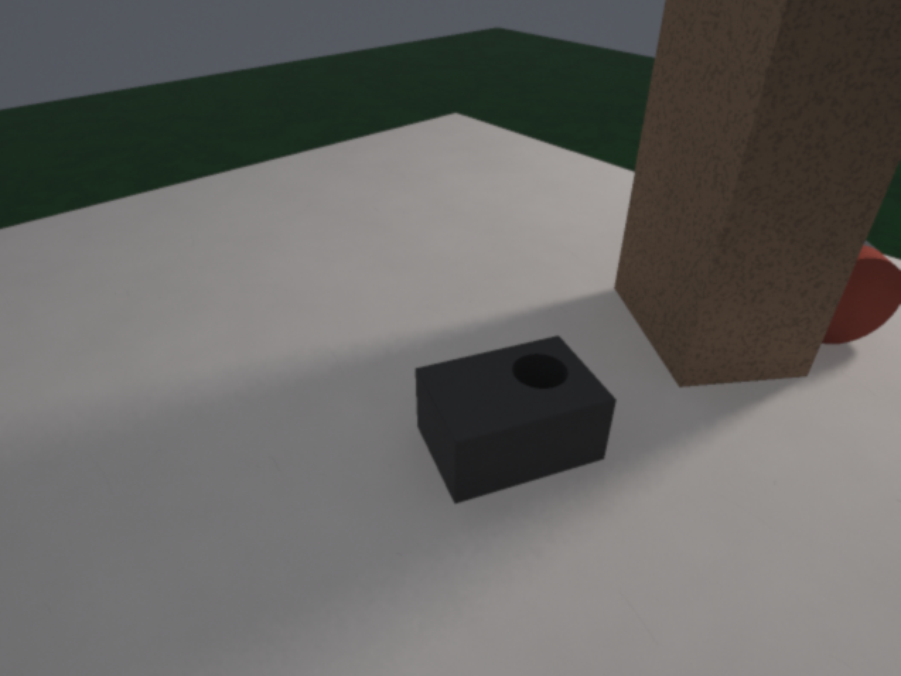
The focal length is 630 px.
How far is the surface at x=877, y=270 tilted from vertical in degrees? 0°.
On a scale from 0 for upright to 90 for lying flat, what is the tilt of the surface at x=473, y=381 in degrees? 90°.
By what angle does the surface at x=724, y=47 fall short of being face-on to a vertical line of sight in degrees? 90°.
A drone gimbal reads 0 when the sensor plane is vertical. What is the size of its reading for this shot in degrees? 36°.
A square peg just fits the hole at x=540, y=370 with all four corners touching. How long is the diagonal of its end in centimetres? 2.5 centimetres.
